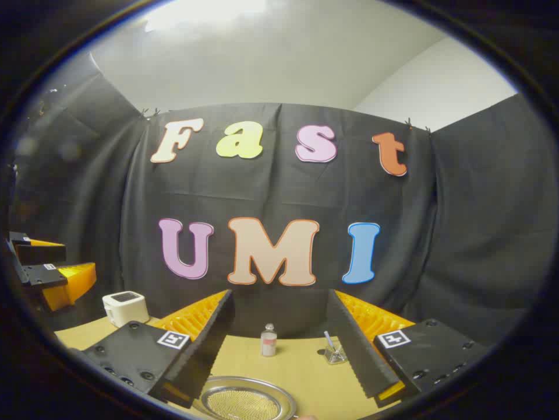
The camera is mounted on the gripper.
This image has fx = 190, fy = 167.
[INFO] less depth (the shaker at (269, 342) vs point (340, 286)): the shaker at (269, 342)
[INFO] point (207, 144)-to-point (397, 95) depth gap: 15.5 in
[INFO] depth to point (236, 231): 29.7 in
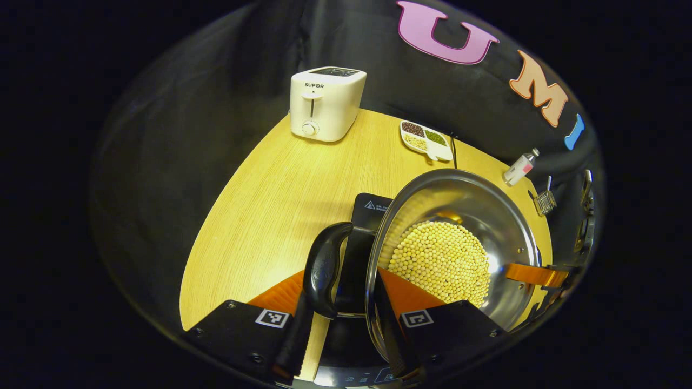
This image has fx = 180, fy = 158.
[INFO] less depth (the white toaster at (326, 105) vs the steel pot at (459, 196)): the steel pot
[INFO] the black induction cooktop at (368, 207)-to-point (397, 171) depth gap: 4.9 in
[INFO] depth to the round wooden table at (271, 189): 10.4 in
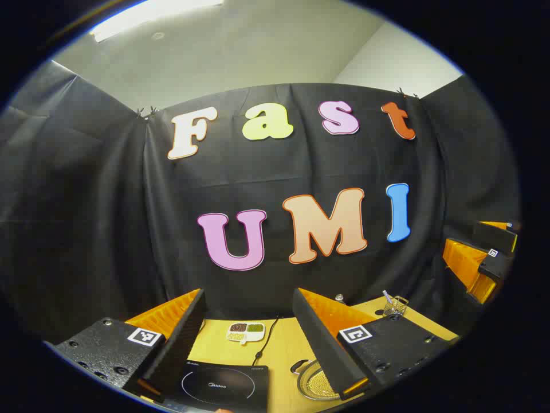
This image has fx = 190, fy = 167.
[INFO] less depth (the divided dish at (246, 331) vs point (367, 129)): the divided dish at (246, 331)
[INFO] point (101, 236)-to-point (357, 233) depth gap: 11.1 in
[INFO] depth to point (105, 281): 14.7 in
